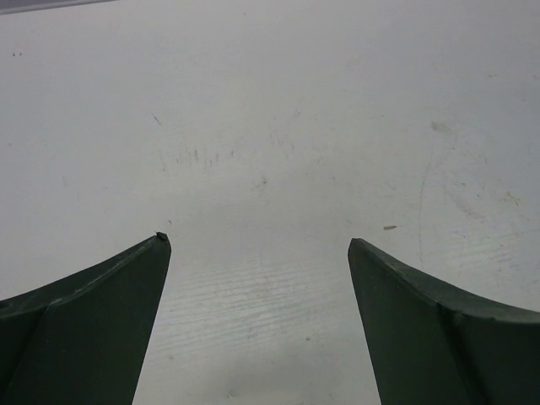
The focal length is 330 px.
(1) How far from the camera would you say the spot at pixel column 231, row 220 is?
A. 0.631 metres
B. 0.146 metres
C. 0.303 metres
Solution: C
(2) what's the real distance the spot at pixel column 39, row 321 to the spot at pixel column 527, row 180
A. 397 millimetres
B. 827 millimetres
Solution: A
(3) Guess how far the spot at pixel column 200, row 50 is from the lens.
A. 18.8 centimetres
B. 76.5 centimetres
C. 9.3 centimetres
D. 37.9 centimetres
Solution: D
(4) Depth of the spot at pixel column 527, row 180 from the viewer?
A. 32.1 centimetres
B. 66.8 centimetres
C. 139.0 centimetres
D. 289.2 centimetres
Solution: A
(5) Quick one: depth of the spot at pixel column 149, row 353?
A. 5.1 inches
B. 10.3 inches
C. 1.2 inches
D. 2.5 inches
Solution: B
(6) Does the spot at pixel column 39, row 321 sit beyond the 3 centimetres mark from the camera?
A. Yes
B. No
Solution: A
